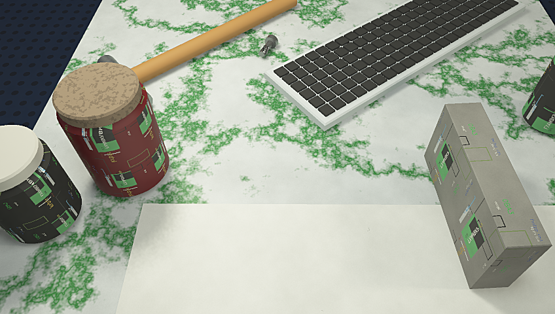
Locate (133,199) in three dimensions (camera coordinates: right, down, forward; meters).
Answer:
(-0.164, 0.048, 0.481)

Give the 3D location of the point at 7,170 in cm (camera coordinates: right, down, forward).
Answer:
(-23.8, 1.2, 37.4)

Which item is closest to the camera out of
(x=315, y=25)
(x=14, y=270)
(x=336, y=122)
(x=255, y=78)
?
(x=14, y=270)

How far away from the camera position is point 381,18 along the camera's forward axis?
667 millimetres

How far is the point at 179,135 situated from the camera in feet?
1.77

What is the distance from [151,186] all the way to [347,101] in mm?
266

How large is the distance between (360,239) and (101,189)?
11.52 inches

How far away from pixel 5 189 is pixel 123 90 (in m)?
0.14

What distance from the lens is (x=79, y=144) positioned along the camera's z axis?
1.347 feet

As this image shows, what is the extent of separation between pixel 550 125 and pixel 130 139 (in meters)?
0.49

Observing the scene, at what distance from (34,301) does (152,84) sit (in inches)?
12.41

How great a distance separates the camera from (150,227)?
1.500ft

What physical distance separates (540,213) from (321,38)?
38.8 centimetres

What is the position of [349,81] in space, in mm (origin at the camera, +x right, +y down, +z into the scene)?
(98, -103, 575)

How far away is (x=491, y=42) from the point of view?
0.65m

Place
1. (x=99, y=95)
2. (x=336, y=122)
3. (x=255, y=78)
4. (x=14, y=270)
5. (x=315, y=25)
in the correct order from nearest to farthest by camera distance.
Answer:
(x=99, y=95) < (x=14, y=270) < (x=336, y=122) < (x=255, y=78) < (x=315, y=25)

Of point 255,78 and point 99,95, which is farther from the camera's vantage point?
point 255,78

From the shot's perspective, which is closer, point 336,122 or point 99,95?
point 99,95

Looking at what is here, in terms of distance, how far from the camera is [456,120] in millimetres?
429

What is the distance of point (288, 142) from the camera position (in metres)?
0.53

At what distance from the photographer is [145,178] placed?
0.47 m

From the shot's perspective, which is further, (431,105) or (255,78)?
(255,78)

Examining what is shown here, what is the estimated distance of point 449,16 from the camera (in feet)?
2.19
